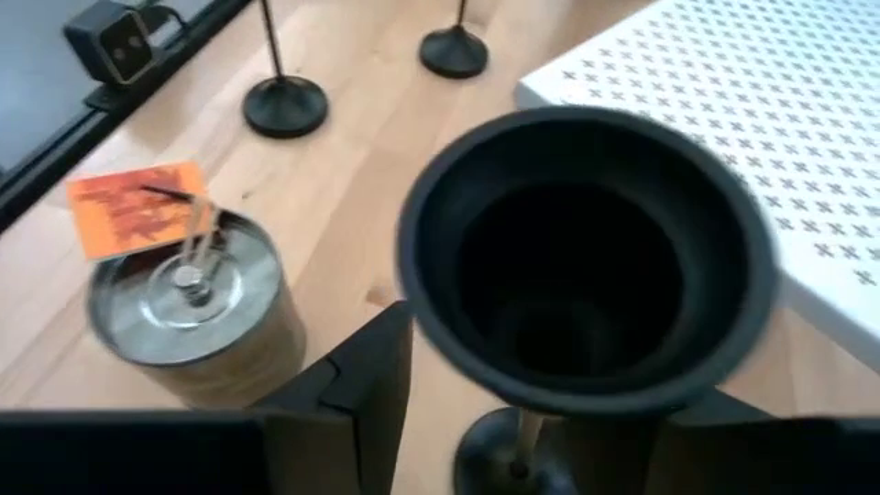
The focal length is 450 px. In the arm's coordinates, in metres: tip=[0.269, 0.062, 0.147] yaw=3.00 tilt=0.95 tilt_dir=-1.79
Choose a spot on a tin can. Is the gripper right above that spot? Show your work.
Tin can: pixel (206, 329)
Going straight down, the gripper lands at: (428, 444)
Error right in the image ≈ -0.096 m
Error up in the image ≈ 0.025 m
Image right, in the arm's axes = (cos(yaw), sin(yaw)) = (cos(3.00), sin(3.00)) = (-0.990, 0.141)
Image up, in the arm's axes = (-sin(yaw), cos(yaw)) = (-0.141, -0.990)
Move = error right · image right + error up · image up = -0.096 · (-0.990, 0.141) + 0.025 · (-0.141, -0.990) = (0.092, -0.038) m
Goal = tip + move = (0.269, 0.062) + (0.092, -0.038) = (0.361, 0.024) m
Distance to move = √(0.092² + (-0.038)²) = 0.100 m
Lined up (within 0.02 m)? 0.100 ≥ 0.02, so no
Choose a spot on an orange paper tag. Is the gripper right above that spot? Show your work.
Orange paper tag: pixel (129, 219)
Going straight down, the gripper lands at: (428, 444)
Error right in the image ≈ -0.135 m
Error up in the image ≈ 0.067 m
Image right, in the arm's axes = (cos(yaw), sin(yaw)) = (cos(3.00), sin(3.00)) = (-0.990, 0.141)
Image up, in the arm's axes = (-sin(yaw), cos(yaw)) = (-0.141, -0.990)
Move = error right · image right + error up · image up = -0.135 · (-0.990, 0.141) + 0.067 · (-0.141, -0.990) = (0.124, -0.085) m
Goal = tip + move = (0.269, 0.062) + (0.124, -0.085) = (0.393, -0.023) m
Distance to move = √(0.124² + (-0.085)²) = 0.150 m
Lined up (within 0.02 m)? 0.150 ≥ 0.02, so no
